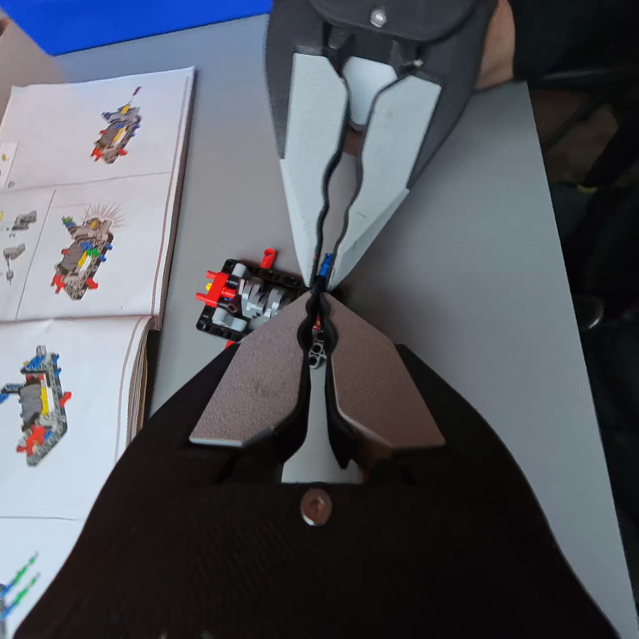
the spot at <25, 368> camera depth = 18.6 cm
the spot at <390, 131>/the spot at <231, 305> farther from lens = the spot at <231, 305>
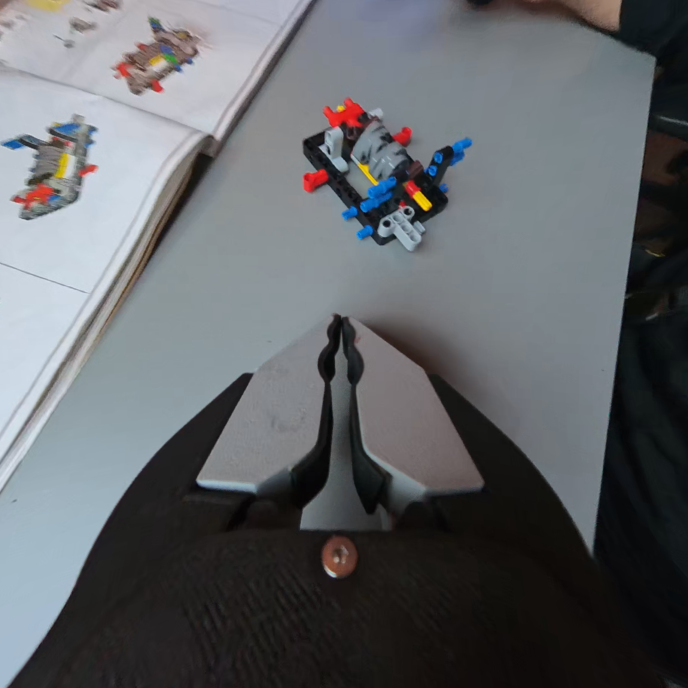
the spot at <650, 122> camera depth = 29.6 cm
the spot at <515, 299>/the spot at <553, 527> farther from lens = the spot at <515, 299>
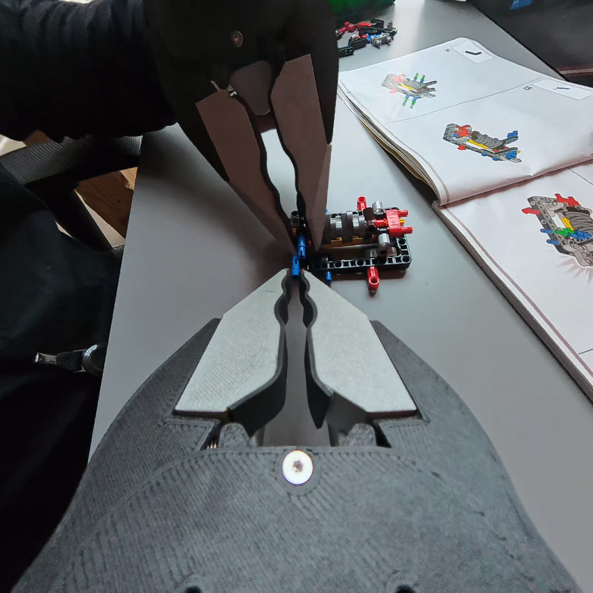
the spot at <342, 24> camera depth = 39.8 cm
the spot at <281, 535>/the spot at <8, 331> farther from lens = the spot at <8, 331>
